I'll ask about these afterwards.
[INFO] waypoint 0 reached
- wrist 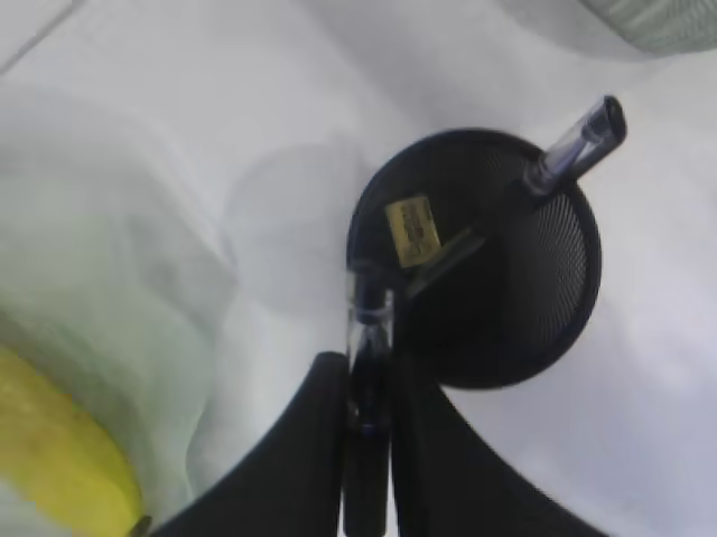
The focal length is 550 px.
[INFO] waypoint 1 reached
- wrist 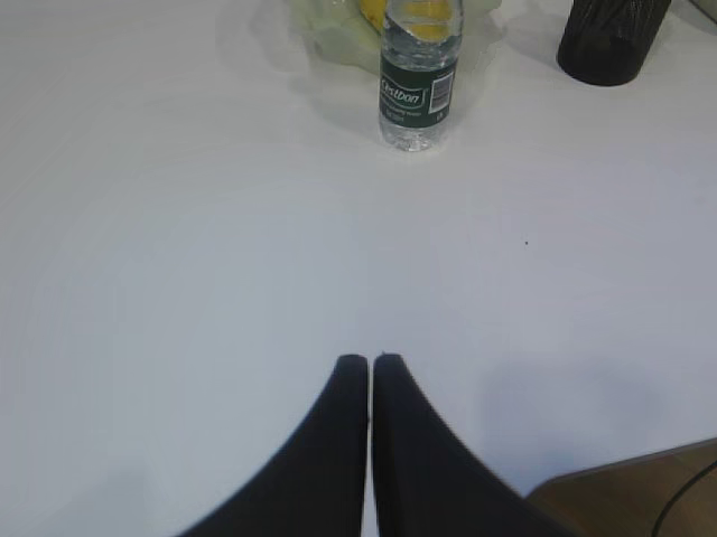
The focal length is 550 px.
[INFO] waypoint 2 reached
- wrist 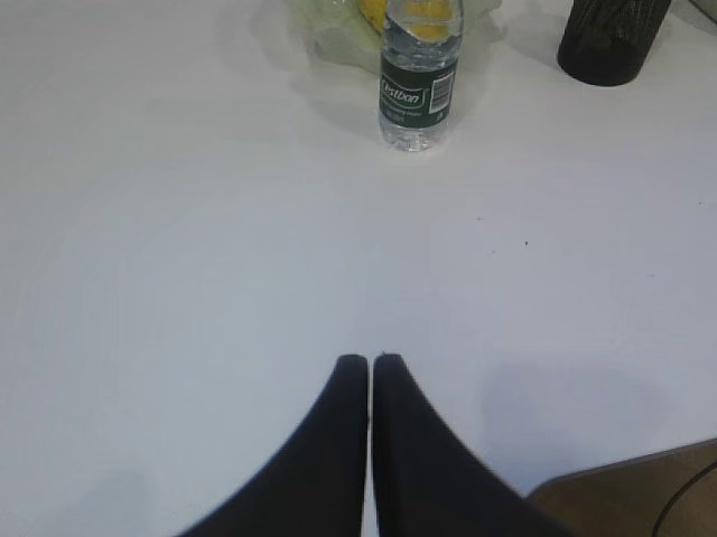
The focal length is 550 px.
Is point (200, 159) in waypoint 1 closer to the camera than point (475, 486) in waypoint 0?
No
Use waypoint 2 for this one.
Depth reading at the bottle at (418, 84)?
About 419mm
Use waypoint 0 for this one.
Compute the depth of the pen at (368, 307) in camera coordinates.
About 106mm
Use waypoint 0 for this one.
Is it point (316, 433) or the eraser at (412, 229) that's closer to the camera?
Point (316, 433)
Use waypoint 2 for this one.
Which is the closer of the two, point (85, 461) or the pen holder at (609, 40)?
Point (85, 461)
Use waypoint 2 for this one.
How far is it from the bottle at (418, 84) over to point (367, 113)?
About 98mm
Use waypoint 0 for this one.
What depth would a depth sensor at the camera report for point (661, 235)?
About 288mm
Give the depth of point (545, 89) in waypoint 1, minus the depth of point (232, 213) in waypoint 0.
247mm
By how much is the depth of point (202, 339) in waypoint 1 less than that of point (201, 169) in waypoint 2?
96mm
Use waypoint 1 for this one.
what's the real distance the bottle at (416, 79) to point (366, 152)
About 86mm
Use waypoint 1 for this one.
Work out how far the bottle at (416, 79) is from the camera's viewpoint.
About 415mm
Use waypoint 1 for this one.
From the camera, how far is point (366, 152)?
About 479mm
